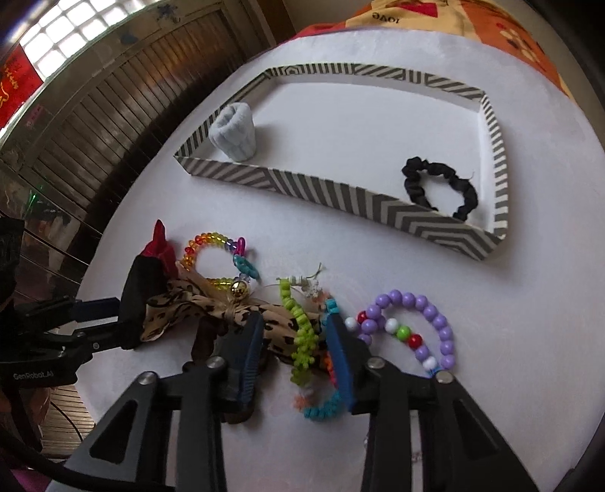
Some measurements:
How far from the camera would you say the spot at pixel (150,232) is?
24.6 centimetres

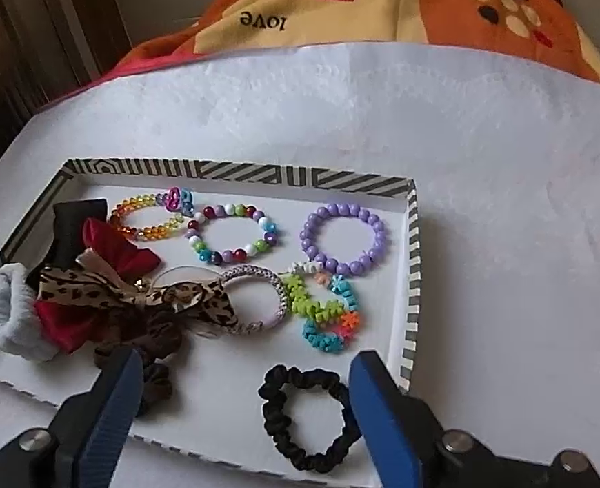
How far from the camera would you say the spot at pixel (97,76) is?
71.7 centimetres

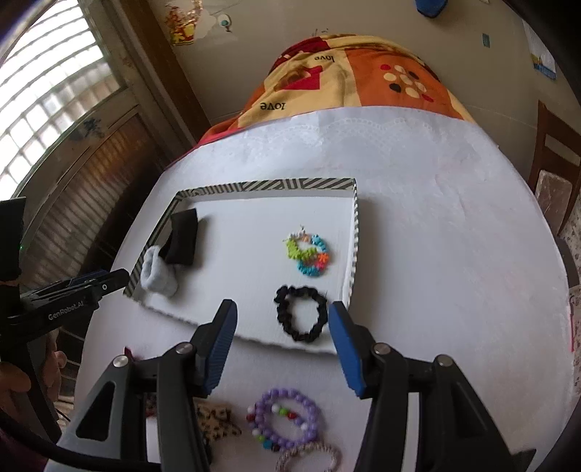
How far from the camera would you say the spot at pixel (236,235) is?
33.3 centimetres

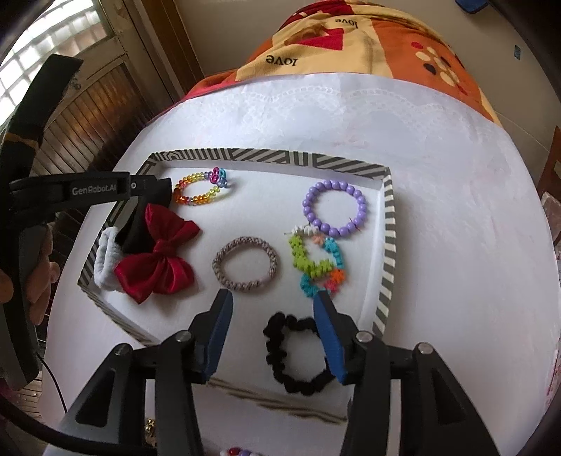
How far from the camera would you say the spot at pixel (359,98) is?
22.6 centimetres

